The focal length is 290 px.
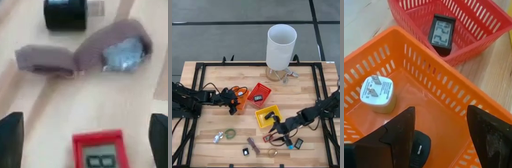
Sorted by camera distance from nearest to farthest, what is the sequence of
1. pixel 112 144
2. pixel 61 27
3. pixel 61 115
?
pixel 112 144
pixel 61 115
pixel 61 27

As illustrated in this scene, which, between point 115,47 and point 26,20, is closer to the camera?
point 115,47

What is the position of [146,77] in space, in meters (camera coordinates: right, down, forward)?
(0.050, -0.005, 0.238)

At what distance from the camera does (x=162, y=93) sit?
22.9 cm

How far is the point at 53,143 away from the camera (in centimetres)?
20.7

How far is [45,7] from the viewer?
25.6 cm

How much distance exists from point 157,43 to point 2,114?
148 millimetres

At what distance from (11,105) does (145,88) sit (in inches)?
4.25

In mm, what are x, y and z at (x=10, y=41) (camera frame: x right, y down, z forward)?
(-71, -41, 271)

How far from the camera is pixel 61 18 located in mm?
262

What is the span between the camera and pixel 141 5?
290 mm

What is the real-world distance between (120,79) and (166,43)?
5.8cm

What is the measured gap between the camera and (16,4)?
304 mm

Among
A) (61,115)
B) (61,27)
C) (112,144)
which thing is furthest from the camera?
(61,27)

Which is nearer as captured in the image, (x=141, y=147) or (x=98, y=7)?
(x=141, y=147)

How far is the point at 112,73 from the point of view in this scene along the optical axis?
0.24 m

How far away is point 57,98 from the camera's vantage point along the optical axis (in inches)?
9.07

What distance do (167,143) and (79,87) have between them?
0.15m

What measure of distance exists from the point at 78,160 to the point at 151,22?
155mm

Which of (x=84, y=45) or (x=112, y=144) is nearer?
(x=112, y=144)

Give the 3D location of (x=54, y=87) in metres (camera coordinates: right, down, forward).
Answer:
(-0.025, 0.003, 0.237)

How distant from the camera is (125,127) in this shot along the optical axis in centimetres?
21.2

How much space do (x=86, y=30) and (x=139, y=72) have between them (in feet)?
0.23
